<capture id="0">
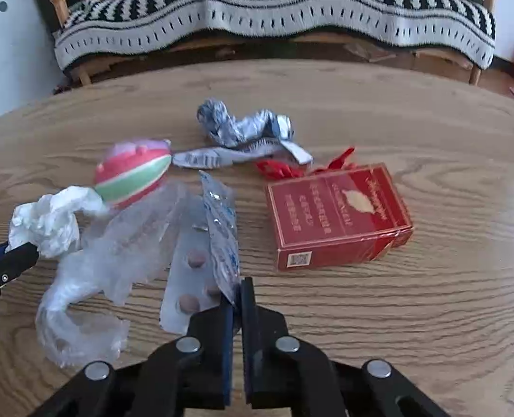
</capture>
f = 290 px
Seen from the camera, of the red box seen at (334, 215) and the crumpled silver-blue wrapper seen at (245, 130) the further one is the crumpled silver-blue wrapper.
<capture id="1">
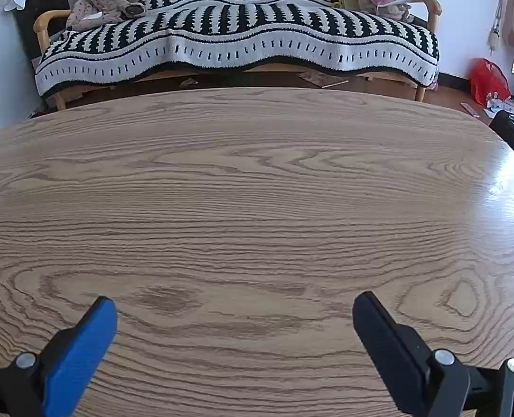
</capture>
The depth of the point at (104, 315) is 0.094 m.
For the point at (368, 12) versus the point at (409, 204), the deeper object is the point at (368, 12).
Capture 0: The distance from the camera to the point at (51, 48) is 1.162 m.
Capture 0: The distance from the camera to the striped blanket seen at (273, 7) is 0.720 m.
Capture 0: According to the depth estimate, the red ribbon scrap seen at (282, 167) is 0.205 m from the camera.
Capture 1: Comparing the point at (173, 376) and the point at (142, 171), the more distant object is the point at (142, 171).
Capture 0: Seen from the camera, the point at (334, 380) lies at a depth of 0.063 m.
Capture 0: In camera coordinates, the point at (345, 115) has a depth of 0.269 m.
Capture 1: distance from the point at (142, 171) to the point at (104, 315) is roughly 0.254 m
